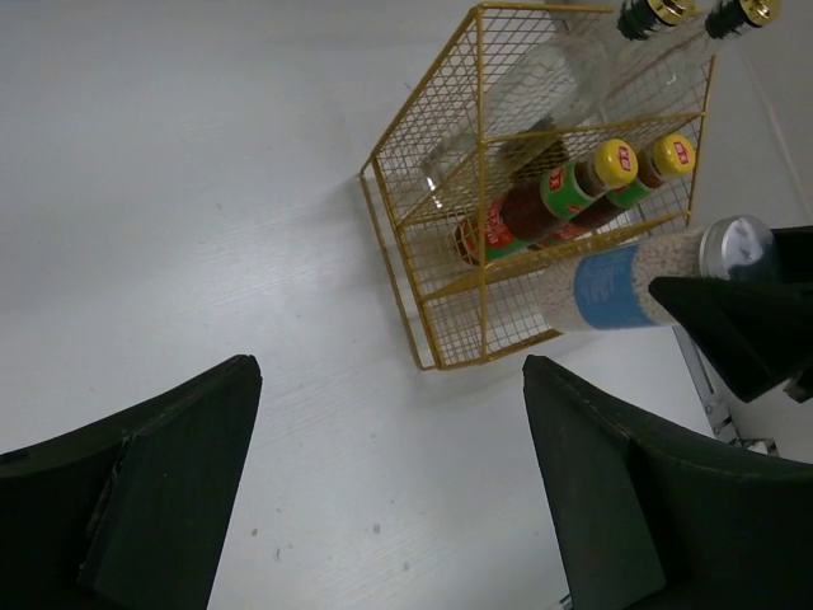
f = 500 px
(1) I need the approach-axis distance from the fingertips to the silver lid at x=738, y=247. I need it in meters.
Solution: Approximately 0.112 m.
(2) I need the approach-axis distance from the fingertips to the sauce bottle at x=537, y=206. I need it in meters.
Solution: Approximately 0.235 m.
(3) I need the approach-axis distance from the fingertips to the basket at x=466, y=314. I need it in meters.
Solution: Approximately 0.253 m.
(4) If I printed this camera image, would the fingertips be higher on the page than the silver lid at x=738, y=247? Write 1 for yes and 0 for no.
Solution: 0.
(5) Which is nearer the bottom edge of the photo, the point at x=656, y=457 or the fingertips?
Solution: The point at x=656, y=457.
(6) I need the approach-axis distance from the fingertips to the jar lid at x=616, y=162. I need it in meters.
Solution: Approximately 0.214 m.
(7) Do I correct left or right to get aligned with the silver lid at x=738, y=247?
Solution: Right.
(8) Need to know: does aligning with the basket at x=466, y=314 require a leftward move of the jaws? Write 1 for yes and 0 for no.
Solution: 0
